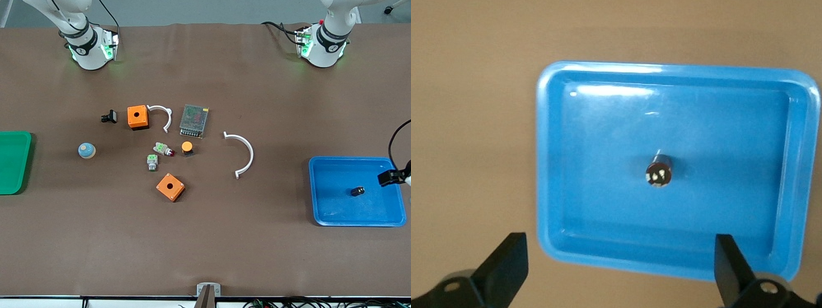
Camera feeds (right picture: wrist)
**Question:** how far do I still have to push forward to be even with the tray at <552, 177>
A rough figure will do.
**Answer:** 10 in

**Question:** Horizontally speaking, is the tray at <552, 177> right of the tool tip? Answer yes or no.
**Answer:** no

